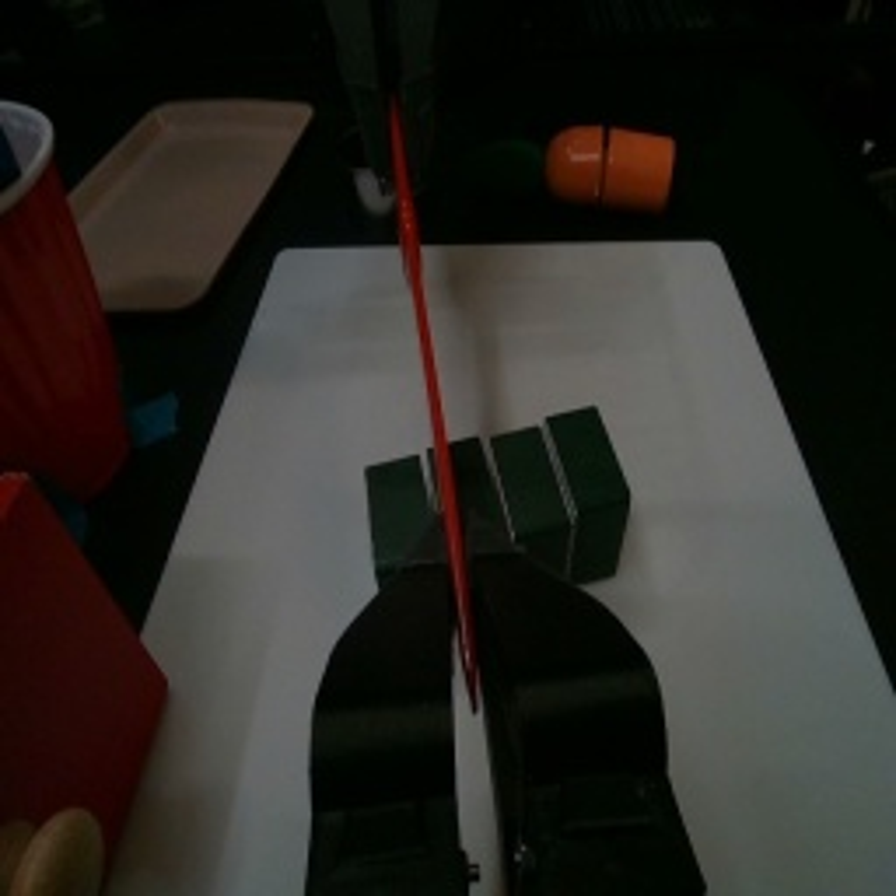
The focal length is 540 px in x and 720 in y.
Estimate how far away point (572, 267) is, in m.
0.288
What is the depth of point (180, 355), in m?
0.275
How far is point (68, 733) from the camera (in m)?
0.135
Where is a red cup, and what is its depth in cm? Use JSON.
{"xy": [64, 425], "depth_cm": 20.9}
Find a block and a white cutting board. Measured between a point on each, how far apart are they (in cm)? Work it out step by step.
Block: pixel (593, 477), depth ≈ 17.3 cm
White cutting board: pixel (733, 579), depth ≈ 18.8 cm
Offset in the image plane ≈ 6.0 cm
Depth offset = 18.8 - 17.3 = 1.5 cm
Straight-line distance = √(offset in the image plane² + depth offset²) = √(6.0² + 1.5²) = 6.2 cm
